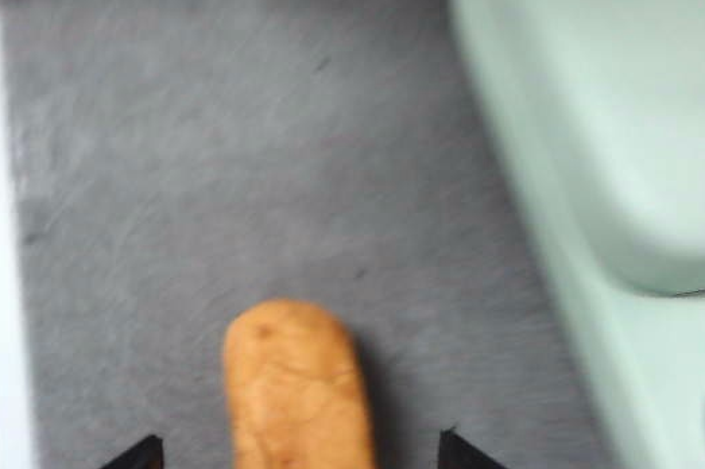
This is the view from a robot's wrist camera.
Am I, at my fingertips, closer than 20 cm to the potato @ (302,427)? Yes
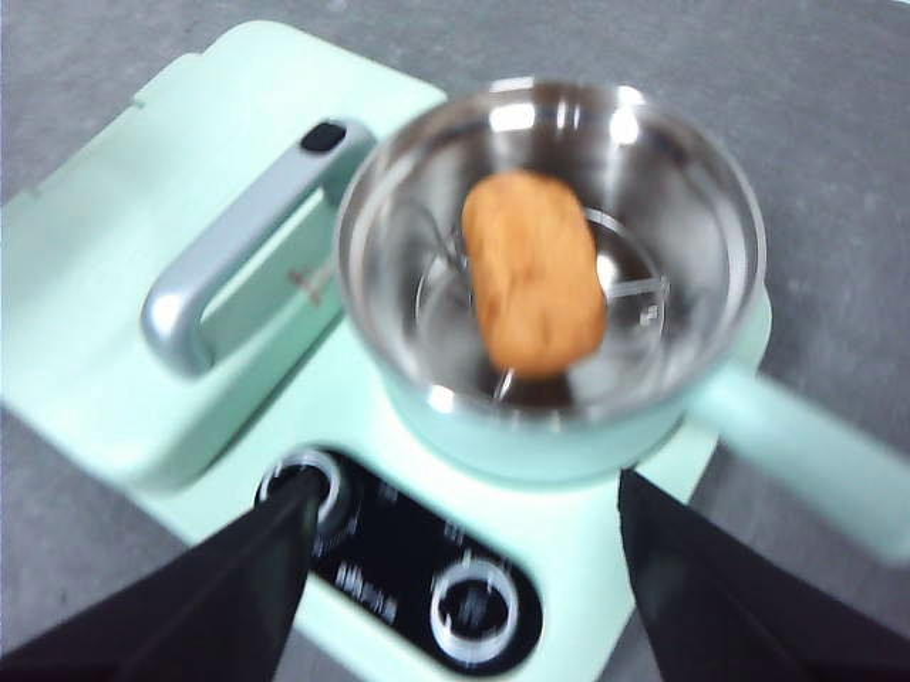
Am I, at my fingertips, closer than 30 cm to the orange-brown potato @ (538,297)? Yes
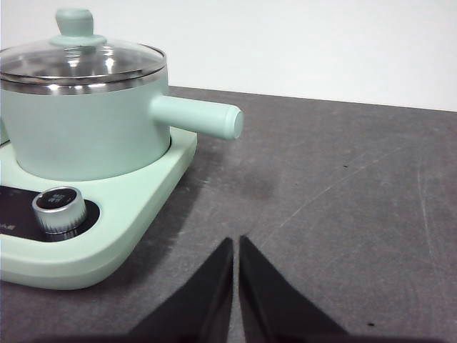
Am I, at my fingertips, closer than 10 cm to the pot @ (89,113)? No
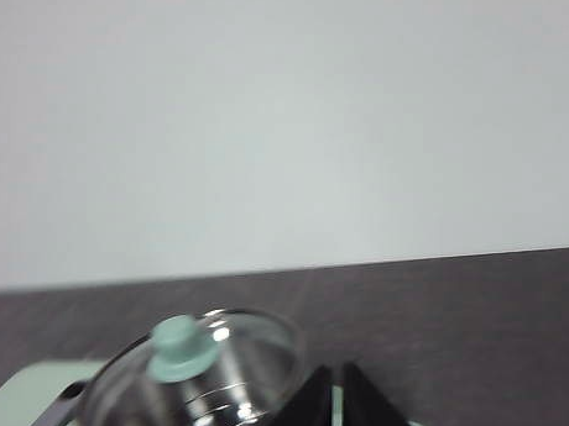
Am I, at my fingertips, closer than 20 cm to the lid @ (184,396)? No
